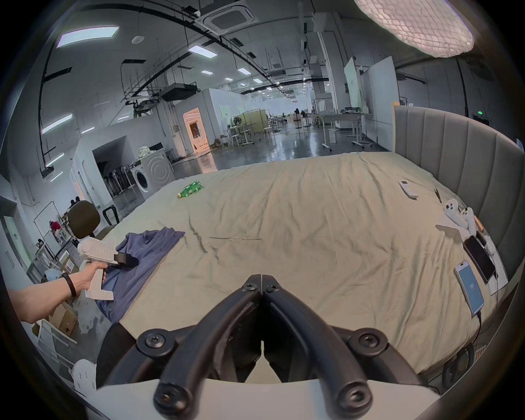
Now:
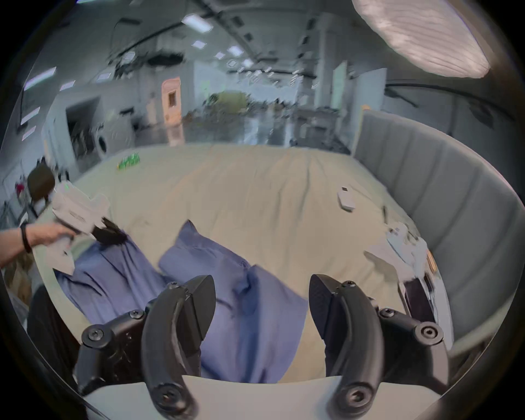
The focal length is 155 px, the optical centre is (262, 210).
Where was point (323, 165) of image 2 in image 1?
[377, 165]
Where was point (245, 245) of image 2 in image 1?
[362, 238]
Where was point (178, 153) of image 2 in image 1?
[239, 174]
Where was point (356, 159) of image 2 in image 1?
[399, 154]
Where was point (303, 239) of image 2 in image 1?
[397, 225]
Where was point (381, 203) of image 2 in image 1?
[433, 187]
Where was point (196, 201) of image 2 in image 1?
[297, 212]
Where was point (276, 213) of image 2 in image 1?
[369, 209]
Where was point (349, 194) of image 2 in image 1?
[409, 185]
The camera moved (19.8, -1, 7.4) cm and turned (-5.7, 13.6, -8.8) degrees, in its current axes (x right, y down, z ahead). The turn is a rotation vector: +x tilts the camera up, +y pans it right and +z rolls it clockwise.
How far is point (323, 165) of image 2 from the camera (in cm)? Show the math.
Same point in image 1: (377, 165)
Lens distortion: too large to triangulate
Estimated depth ≈ 74.2 cm
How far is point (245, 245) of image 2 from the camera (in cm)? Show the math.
Same point in image 1: (362, 238)
Lens distortion: too large to triangulate
Estimated depth ≈ 33.4 cm
